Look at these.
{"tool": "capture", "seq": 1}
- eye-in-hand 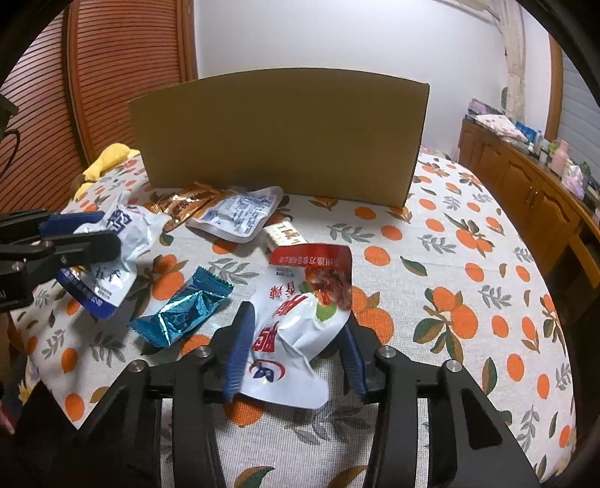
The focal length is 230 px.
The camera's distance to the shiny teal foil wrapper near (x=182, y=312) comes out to 112 mm.
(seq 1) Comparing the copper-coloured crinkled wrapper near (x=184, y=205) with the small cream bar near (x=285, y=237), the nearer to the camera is the small cream bar.
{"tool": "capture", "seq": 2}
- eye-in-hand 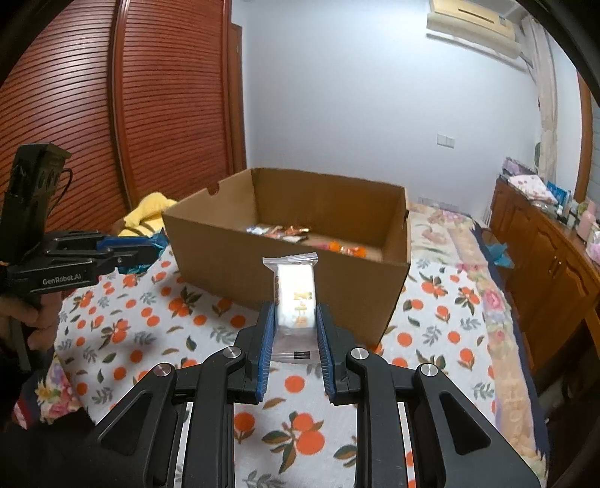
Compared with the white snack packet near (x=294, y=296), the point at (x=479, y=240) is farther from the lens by 838 mm.
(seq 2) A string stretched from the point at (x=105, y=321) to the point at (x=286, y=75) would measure 2255 mm.
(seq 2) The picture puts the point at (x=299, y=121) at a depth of 1927 mm.
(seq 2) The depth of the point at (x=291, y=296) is 118 mm.
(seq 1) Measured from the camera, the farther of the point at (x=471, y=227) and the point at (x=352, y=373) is the point at (x=471, y=227).
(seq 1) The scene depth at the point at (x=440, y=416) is 49 mm.
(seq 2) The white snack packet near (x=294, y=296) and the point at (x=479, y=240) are 1311 mm apart.
